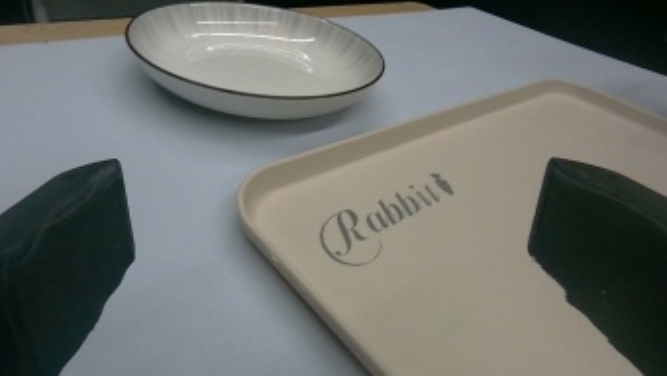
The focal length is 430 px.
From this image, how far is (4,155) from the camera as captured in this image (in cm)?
19.5

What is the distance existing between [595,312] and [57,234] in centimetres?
9.0

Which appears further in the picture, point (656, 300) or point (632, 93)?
point (632, 93)

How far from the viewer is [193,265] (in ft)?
0.554

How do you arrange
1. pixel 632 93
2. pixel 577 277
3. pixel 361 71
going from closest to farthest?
pixel 577 277 → pixel 361 71 → pixel 632 93

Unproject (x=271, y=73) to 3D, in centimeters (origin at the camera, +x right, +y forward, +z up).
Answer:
(-5.0, 34.0, 9.2)

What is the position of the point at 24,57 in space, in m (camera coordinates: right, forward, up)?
(-0.219, 0.285, 0.093)

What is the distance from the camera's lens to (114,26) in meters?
0.413

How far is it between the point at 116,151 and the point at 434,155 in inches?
7.49

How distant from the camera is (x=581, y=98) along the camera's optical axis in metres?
0.418

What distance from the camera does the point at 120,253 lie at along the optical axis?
0.078 m

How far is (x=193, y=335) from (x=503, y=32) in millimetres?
592

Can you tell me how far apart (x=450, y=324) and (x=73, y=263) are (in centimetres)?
14.6

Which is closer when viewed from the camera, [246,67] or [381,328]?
[381,328]

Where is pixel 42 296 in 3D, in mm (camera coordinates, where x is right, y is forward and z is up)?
(-41, 57, -15)

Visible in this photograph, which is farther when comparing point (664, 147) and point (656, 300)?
point (664, 147)

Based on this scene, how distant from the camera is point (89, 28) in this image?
15.69 inches

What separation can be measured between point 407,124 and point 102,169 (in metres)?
0.228

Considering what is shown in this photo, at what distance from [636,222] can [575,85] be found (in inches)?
15.97

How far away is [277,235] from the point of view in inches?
7.54

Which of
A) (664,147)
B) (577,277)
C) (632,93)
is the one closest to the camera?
(577,277)

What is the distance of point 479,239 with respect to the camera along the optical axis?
8.67 inches

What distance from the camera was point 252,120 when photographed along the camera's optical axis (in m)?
0.276
